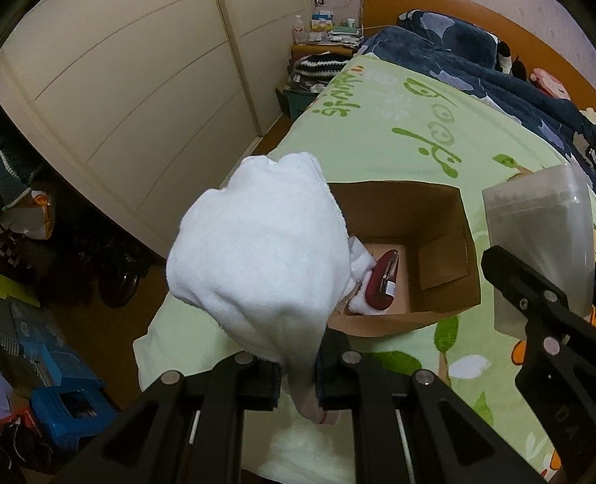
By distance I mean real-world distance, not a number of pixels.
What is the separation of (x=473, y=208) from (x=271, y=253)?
0.52 metres

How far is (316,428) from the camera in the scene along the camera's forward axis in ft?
0.92

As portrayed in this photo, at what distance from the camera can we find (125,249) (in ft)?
2.84

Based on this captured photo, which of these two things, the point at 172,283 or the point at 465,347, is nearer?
the point at 172,283

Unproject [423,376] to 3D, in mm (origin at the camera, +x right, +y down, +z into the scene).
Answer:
(41, 44, 62)

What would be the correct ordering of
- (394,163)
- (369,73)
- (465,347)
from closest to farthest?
(465,347) < (394,163) < (369,73)

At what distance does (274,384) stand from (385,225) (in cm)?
31.3

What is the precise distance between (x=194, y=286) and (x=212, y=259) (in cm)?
1.2

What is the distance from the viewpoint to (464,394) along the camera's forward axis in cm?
26.9

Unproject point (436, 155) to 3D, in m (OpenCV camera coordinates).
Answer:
(0.326, -0.207, 0.476)

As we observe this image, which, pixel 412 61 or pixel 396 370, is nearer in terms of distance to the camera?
pixel 396 370

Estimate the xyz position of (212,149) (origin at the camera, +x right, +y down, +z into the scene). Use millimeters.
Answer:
(-408, -444, 1039)

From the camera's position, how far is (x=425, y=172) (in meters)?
0.45

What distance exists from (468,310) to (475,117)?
0.64 metres

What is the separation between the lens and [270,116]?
4.395 ft

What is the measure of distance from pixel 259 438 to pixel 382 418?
353 millimetres

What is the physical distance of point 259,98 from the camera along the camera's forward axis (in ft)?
3.83

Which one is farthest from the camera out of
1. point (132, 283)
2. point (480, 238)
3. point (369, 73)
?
point (132, 283)

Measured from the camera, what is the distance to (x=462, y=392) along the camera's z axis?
0.893ft

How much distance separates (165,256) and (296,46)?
1429 mm

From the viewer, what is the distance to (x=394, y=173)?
45.6 centimetres

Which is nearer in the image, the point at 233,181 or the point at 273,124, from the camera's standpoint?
the point at 233,181

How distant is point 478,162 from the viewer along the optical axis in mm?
464
